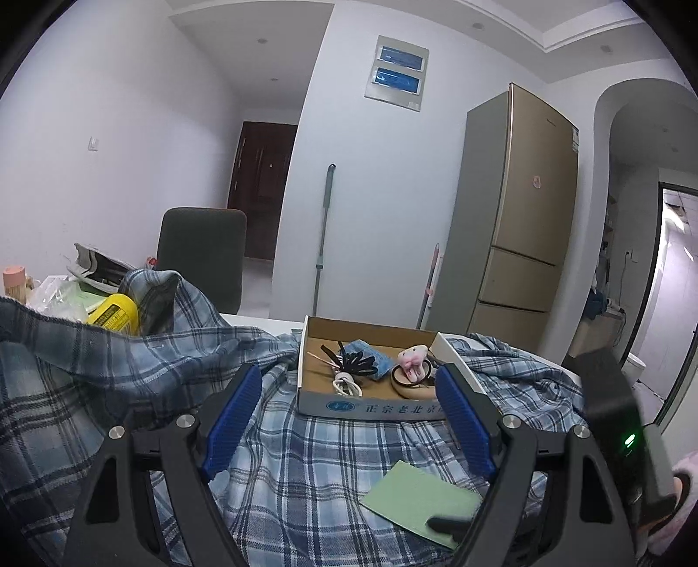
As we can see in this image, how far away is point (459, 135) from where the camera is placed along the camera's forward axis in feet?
4.319

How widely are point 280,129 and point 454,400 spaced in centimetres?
436.8

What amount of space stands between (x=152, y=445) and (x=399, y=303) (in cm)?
159.5

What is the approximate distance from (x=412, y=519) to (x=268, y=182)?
165.42 inches

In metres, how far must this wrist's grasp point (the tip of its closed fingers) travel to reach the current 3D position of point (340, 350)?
0.279

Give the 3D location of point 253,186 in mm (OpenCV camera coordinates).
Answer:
(-1457, -1652, 3692)

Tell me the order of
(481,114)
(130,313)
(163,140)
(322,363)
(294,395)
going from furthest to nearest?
(163,140) > (481,114) > (322,363) > (294,395) > (130,313)

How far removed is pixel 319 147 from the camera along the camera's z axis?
129.4 cm

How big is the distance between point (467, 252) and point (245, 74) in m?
3.163

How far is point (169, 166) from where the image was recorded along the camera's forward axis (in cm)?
188.1

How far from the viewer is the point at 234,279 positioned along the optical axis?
42.45 inches

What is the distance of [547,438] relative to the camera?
6.3 centimetres

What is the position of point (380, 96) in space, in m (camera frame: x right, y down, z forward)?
(0.178, -1.124, 1.218)

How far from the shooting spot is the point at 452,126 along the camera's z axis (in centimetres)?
129.8

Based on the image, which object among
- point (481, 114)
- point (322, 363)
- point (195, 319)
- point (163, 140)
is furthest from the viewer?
point (163, 140)

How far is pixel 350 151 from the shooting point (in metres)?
1.319

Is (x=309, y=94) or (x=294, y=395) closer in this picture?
(x=294, y=395)

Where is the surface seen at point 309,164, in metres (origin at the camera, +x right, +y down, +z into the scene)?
(-0.210, -0.700, 1.318)

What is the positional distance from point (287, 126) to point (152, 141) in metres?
2.474

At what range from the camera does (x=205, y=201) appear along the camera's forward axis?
295.6cm

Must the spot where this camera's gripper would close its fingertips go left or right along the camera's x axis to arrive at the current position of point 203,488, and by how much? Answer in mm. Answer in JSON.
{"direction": "left", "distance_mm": 39}

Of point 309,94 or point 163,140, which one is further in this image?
point 163,140

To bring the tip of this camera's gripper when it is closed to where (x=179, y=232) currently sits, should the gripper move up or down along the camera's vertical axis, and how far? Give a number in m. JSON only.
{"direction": "up", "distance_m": 0.262}

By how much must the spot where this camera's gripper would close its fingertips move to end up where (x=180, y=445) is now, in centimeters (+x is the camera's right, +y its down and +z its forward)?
(-5.4, 1.4, -6.8)

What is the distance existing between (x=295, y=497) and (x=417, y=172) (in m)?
1.544

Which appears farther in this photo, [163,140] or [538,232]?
[163,140]

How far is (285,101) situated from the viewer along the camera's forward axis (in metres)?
3.116
